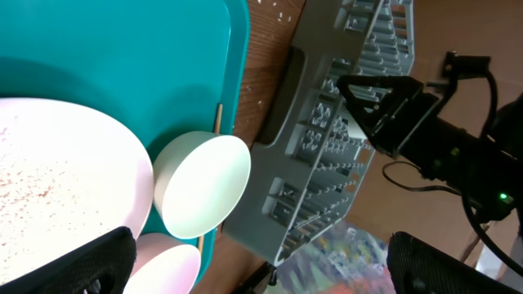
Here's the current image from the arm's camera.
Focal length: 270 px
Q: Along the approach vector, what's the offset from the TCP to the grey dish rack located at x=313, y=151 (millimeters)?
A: Roughly 257 millimeters
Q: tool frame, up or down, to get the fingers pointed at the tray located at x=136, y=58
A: Up
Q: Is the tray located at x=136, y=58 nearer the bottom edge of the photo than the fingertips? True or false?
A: False
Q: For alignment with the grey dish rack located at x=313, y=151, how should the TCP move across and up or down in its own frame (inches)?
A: 2.8 inches to the right, then 3.7 inches down
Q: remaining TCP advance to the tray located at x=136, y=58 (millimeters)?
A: Roughly 153 millimeters
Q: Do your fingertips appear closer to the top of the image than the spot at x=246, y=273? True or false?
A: True
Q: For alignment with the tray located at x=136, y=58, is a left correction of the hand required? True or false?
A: True
